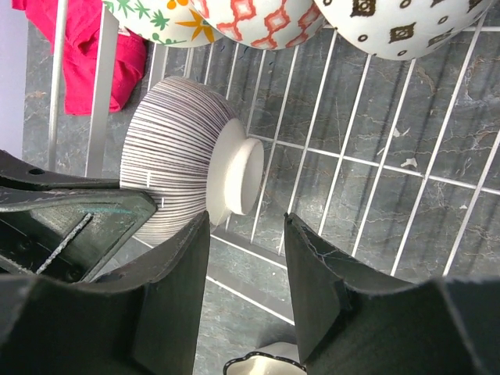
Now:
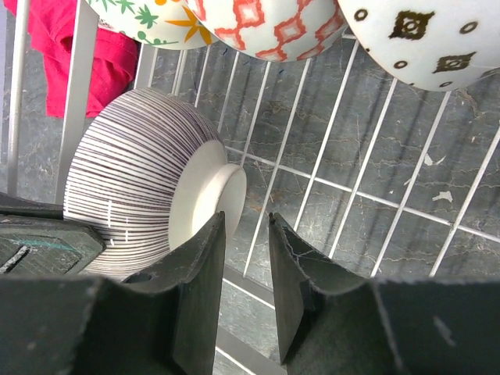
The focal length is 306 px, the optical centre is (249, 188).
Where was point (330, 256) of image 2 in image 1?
[317, 222]
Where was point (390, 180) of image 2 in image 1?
[365, 151]
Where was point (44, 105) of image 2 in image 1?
[62, 105]
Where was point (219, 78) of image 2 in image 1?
[218, 72]
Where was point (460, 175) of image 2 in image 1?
[422, 143]
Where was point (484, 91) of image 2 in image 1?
[439, 71]
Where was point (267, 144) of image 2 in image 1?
[261, 127]
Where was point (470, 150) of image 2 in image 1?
[429, 121]
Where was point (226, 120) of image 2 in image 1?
hidden
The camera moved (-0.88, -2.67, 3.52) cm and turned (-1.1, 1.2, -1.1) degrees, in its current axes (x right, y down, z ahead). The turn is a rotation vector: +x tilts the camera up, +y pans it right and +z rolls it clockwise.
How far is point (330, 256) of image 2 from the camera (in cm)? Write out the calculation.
Same point in image 1: (317, 222)
Lens distortion: small
Corrected for the turn = (317, 222) rotated by (1.1, -1.2, 1.1) degrees = (310, 217)
Disparity in y = 217 − 256 = -39 px
Pixels from centre = 217 − 188 = 29 px
Depth = (focal length × move down − pixels from centre × move ahead) ÷ disparity = (306 × (-2.67) − 29 × 3.52) ÷ (-39) = (-817.02 − 102.08) ÷ (-39) = -919.1 ÷ (-39) = 23.6 cm
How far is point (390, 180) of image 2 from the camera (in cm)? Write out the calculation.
Same point in image 1: (365, 151)
Lens distortion: small
Corrected for the turn = (365, 151) rotated by (1.1, -1.2, 1.1) degrees = (359, 147)
Disparity in y = 147 − 180 = -33 px
Pixels from centre = 147 − 188 = -41 px
Depth = (focal length × move down − pixels from centre × move ahead) ÷ disparity = (306 × (-2.67) − (-41) × 3.52) ÷ (-33) = (-817.02 − (-144.32)) ÷ (-33) = -672.7 ÷ (-33) = 20.4 cm
